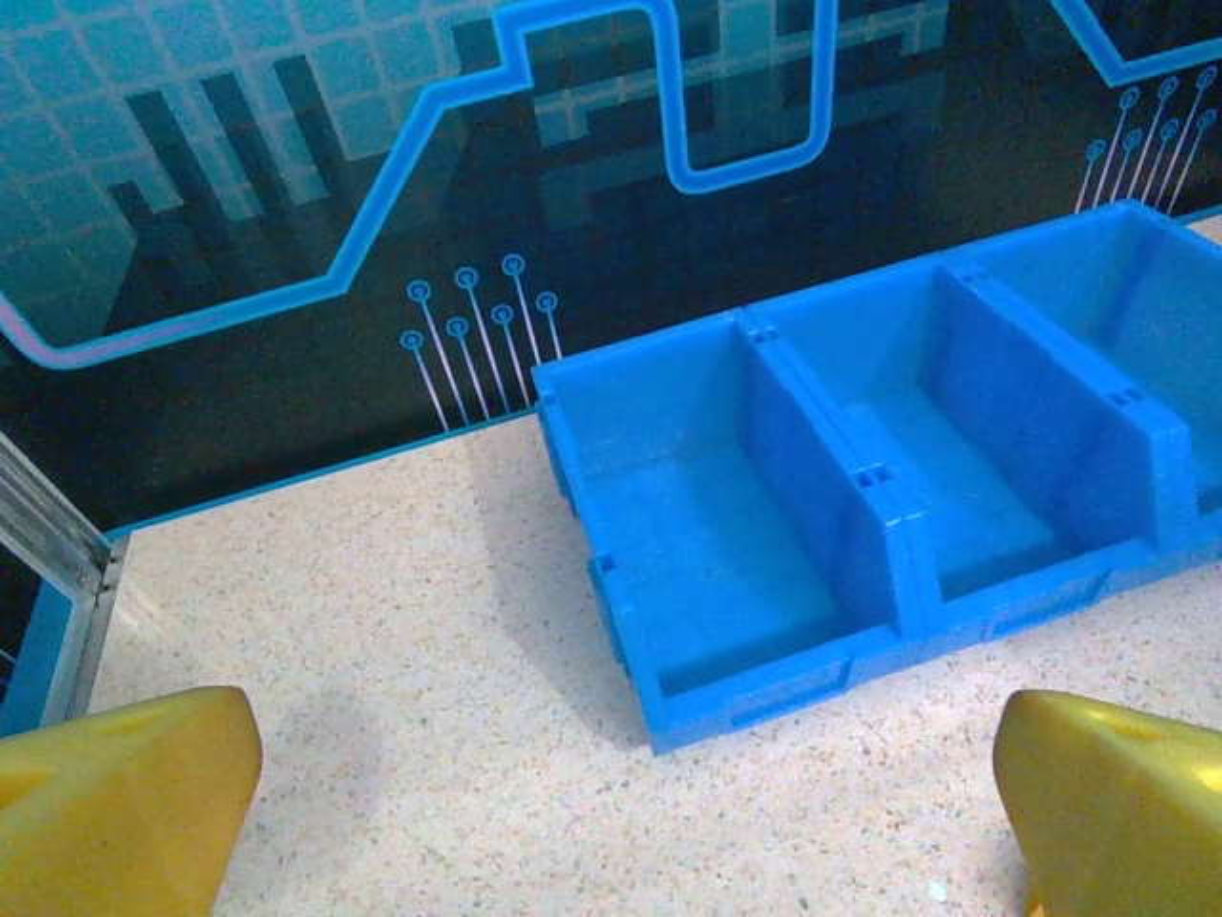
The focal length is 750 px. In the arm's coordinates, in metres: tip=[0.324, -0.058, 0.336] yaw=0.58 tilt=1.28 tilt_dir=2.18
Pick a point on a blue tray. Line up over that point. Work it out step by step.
Blue tray: pixel (833, 486)
Where the gripper would land: below the picture
Offset right in the picture ≈ 0.093 m
Offset up in the picture ≈ 0.250 m
Picture right, in the arm's axes = (cos(yaw), sin(yaw)) = (cos(0.58), sin(0.58)) = (0.836, 0.548)
Picture up, in the arm's axes = (-sin(yaw), cos(yaw)) = (-0.548, 0.836)
Move = offset right × picture right + offset up × picture up = 0.093 × (0.836, 0.548) + 0.250 × (-0.548, 0.836) = (-0.059, 0.260) m
Target = tip + move = (0.324, -0.058) + (-0.059, 0.260) = (0.265, 0.202) m
Distance to move = √((-0.059)² + 0.260²) = 0.267 m
Lined up already (within 0.02 m)? 0.267 ≥ 0.02, so no
